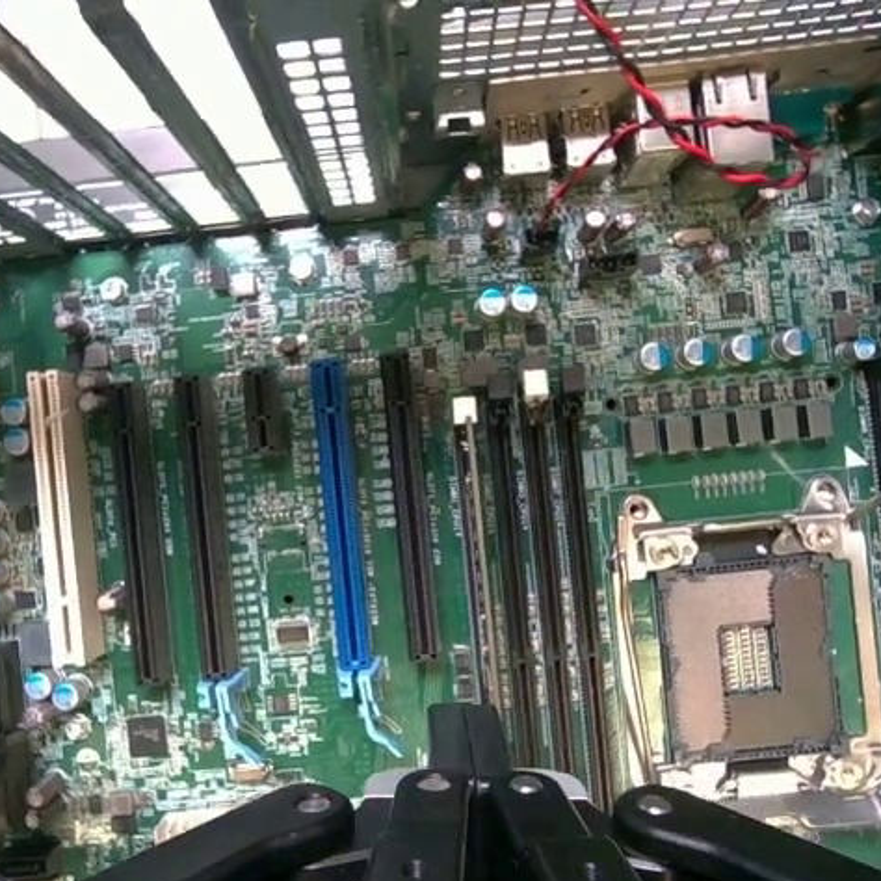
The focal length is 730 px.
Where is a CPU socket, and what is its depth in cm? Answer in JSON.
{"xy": [742, 642], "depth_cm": 21.9}
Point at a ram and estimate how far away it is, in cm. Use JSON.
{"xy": [473, 558], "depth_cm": 22.0}
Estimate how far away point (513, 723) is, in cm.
21.8
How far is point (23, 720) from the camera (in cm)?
21.4
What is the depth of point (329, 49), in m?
0.131
